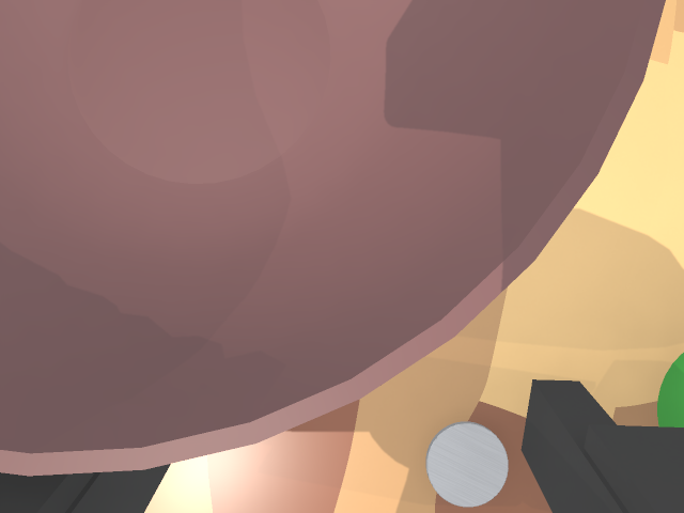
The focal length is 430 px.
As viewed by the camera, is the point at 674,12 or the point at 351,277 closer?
the point at 351,277

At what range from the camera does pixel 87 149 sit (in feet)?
0.389

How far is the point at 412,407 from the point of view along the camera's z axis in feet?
0.395

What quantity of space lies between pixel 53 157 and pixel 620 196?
158mm

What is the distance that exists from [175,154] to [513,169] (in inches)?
3.47

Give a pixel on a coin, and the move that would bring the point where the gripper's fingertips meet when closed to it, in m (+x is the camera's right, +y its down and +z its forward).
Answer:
[466, 464], offset (0.031, 0.018, 0.008)

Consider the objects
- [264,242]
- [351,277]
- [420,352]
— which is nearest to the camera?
[420,352]

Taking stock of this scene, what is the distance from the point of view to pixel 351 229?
0.102 metres

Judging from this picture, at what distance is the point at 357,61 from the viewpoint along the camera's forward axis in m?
0.120

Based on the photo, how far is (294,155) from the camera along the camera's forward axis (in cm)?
11.9

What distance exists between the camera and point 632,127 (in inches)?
4.94

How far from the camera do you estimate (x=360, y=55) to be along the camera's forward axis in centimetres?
12.0

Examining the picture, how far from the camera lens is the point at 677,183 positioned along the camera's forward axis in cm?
12.5

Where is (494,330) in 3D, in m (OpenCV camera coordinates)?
(0.043, 0.021, 0.122)

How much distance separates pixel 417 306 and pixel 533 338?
2.72 inches

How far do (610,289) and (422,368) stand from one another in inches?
2.28

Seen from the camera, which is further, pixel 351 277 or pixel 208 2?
pixel 208 2

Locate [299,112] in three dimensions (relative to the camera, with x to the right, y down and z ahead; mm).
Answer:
(-12, -40, 121)
